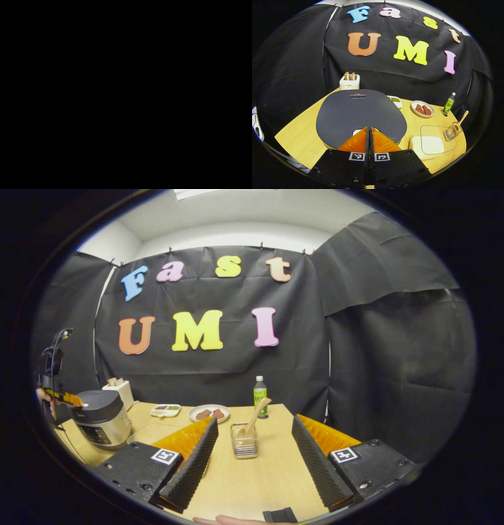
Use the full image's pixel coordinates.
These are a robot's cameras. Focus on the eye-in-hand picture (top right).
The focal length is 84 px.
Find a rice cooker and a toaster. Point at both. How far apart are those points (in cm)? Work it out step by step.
Rice cooker: at (360, 115), depth ≈ 19.5 cm
Toaster: at (349, 81), depth ≈ 46.7 cm
Gap across the image ≈ 17.8 cm
Depth gap = 46.7 − 19.5 = 27.2 cm
Straight-line distance = √(gap across the image² + depth gap²) = √(17.8² + 27.2²) = 32.5 cm
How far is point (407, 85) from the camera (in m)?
0.71
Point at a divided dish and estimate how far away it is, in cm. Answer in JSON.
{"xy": [395, 100], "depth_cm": 58.0}
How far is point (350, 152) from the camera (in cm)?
6.2
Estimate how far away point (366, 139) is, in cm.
10.0
